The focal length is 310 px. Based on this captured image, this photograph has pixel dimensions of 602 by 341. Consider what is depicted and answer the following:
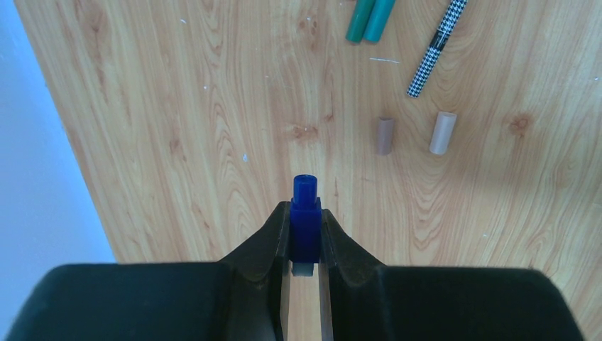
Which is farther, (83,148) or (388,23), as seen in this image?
(83,148)

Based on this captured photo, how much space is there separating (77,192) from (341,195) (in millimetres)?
499

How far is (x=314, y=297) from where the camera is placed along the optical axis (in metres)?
0.376

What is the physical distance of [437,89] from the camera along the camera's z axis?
222mm

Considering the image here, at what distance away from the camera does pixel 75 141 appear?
474 millimetres

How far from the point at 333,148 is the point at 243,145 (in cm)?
10.3

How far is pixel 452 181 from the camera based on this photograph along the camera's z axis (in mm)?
245

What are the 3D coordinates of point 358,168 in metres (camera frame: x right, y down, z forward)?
(0.047, -0.004, 0.277)

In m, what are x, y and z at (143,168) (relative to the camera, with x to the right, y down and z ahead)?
(-0.227, -0.008, 0.423)

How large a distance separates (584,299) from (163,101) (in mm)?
438

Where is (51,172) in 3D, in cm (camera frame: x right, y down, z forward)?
(-41.9, -0.1, 49.8)

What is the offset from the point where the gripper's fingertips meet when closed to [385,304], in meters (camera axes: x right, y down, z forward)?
(0.009, -0.004, -0.116)

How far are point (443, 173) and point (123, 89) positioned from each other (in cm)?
37.4

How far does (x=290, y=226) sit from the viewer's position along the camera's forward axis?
117 mm

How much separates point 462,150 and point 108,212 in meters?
0.548

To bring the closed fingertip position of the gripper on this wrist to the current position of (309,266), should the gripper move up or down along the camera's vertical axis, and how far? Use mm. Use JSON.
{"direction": "down", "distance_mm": 18}

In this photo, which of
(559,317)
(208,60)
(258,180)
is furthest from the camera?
(258,180)

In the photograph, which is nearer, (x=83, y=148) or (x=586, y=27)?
(x=586, y=27)

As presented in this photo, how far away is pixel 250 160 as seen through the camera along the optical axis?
0.331 meters

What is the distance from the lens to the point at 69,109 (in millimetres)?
446

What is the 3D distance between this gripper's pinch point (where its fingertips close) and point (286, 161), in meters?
0.164

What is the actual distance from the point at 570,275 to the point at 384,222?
145 millimetres

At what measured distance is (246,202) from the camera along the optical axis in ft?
1.178

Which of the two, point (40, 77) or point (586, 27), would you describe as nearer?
point (586, 27)

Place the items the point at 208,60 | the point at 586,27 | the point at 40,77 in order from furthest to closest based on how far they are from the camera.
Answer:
the point at 40,77
the point at 208,60
the point at 586,27

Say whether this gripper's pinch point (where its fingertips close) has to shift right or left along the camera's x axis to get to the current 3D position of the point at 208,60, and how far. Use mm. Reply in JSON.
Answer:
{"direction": "left", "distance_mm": 96}

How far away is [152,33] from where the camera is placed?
0.318 metres
